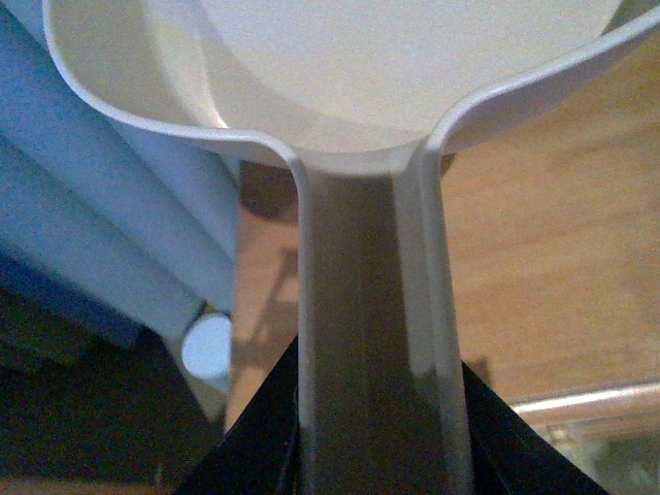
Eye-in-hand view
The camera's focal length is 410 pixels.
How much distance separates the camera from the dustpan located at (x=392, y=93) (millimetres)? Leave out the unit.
165

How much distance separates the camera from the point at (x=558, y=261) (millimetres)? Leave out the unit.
300

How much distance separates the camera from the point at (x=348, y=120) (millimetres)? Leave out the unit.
169

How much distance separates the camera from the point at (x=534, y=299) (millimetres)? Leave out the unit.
290

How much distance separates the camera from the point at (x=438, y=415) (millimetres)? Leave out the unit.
71

